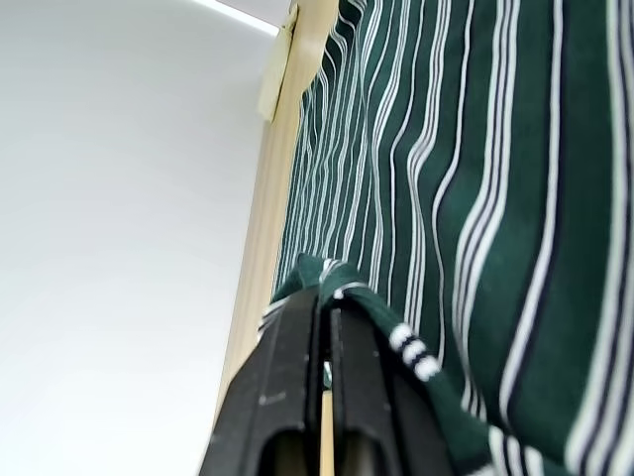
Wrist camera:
Prompt: Which is closer: point (40,334), the striped sleeve cloth at pixel (381,321)?
Response: That's the striped sleeve cloth at pixel (381,321).

Prompt: Find the distance between point (150,329) and the camera. Give it in inches.
Response: That's 24.5 inches.

Prompt: How far off is point (64,342) from whoever took this picture in inches?
Response: Estimated at 22.1 inches.

Prompt: Now find how far the striped sleeve cloth at pixel (381,321) is from point (103,413). Give it in inches.
Response: Around 27.6 inches.

Prompt: Is point (103,413) in front of point (310,351), as seen from the camera? (Y/N)
Response: N

Prompt: Any idea how far point (279,257) is from point (64,342) in inches?
Response: That's roughly 18.5 inches.

